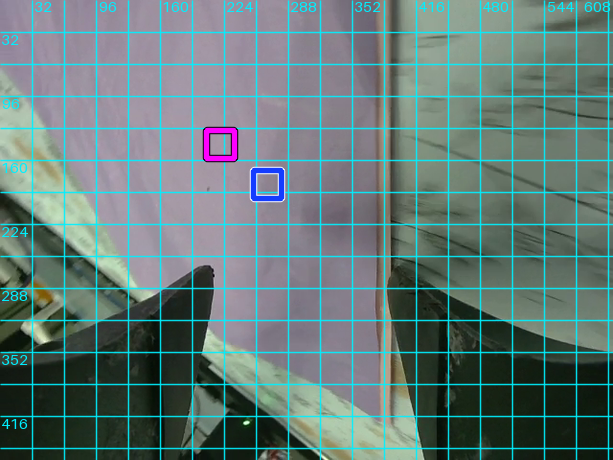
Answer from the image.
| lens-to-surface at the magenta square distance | 169 mm |
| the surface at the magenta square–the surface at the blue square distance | 28 mm |
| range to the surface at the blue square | 167 mm |
